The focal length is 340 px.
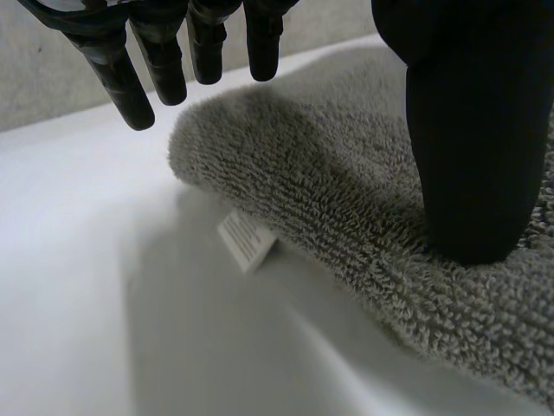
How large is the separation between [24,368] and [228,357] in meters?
0.15

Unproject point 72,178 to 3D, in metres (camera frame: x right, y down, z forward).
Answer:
(-0.257, -0.041, 0.422)

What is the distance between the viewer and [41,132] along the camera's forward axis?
514mm

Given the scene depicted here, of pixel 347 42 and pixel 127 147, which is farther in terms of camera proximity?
pixel 347 42

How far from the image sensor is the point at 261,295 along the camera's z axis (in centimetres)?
29.2

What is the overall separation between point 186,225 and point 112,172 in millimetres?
150

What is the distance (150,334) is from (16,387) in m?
0.09

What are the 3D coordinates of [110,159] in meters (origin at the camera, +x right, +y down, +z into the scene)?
(-0.223, -0.069, 0.450)

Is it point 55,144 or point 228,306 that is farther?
point 55,144

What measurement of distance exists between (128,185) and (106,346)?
20.3cm

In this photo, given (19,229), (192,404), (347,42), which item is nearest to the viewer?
(192,404)

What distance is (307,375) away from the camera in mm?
243

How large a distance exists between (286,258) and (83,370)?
18.2cm

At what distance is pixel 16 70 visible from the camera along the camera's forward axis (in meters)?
0.51

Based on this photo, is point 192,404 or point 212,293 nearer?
point 192,404

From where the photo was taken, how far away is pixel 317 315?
27.7 cm

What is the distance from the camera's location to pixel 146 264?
31.8 centimetres

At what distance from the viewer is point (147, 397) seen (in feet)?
0.77

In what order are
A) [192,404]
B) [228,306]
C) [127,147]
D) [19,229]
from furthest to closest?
1. [127,147]
2. [19,229]
3. [228,306]
4. [192,404]

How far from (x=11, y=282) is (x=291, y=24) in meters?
0.62

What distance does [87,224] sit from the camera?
359 millimetres

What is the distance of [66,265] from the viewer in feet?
1.05

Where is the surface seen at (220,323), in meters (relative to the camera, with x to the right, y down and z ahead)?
(-0.046, 0.091, 0.274)
